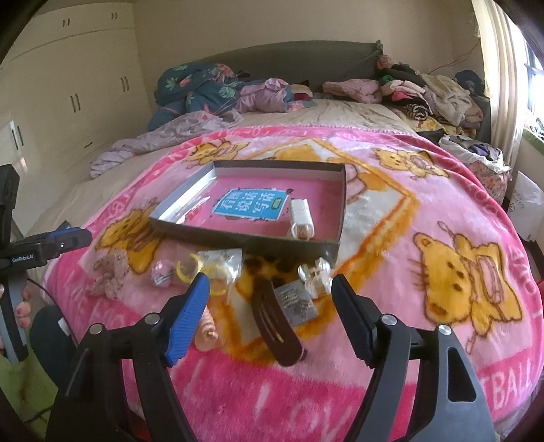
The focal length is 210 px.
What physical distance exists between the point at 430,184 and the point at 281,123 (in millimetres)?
745

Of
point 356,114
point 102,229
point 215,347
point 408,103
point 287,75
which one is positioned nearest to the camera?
point 215,347

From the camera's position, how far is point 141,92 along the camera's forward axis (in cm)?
207.0

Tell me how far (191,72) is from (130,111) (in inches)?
60.28

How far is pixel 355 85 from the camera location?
1.305 metres

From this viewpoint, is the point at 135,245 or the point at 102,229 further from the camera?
the point at 102,229

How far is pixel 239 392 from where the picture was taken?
14.8cm

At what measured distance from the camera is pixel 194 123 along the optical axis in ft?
3.203

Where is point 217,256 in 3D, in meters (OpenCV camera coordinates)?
(-0.071, 0.045, 0.264)

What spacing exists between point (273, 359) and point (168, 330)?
149 millimetres

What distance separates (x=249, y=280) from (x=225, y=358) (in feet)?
0.331

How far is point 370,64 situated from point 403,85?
53.9cm

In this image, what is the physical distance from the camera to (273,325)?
0.608ft

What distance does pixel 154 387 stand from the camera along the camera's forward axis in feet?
0.129

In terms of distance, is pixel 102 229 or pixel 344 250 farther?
pixel 102 229

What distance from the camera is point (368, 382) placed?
5.32 inches

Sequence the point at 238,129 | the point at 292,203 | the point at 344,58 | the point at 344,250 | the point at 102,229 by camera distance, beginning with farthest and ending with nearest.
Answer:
the point at 344,58 → the point at 238,129 → the point at 102,229 → the point at 292,203 → the point at 344,250

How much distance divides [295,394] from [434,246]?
26.5 cm

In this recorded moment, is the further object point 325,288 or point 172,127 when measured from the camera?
point 172,127

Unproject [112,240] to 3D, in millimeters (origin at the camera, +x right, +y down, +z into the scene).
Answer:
(-316, 37, 330)

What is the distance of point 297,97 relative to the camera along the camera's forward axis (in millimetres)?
1495

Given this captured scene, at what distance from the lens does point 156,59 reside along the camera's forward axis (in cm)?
185.0

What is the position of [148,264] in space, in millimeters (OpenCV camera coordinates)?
(-192, 67, 283)
